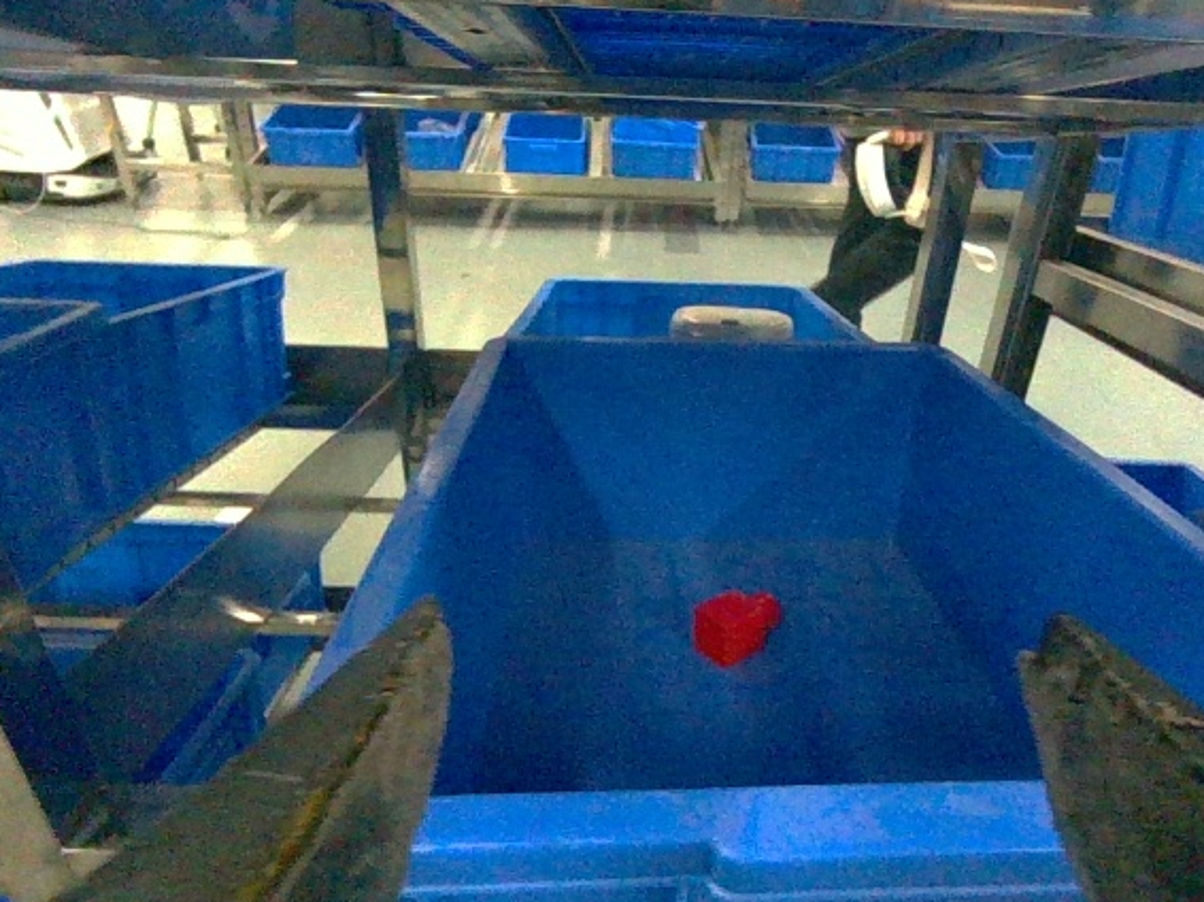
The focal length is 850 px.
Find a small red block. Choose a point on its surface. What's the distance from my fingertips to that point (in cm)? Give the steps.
Where the fingertips would meet: pixel (736, 626), depth ~ 10.1 cm
Small red block: pixel (734, 626), depth ~ 54.7 cm
Forward = object depth - fingertip depth = 54.7 - 10.1 = 44.6 cm
Right of the fingertips ~ 3.9 cm
Down from the fingertips ~ 10.1 cm
Straight-line distance = sqrt(forward**2 + right**2 + down**2) = sqrt(44.6**2 + 3.9**2 + 10.1**2) = 45.9 cm
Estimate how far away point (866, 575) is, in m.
0.67
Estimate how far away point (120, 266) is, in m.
1.06
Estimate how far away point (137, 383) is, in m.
0.75
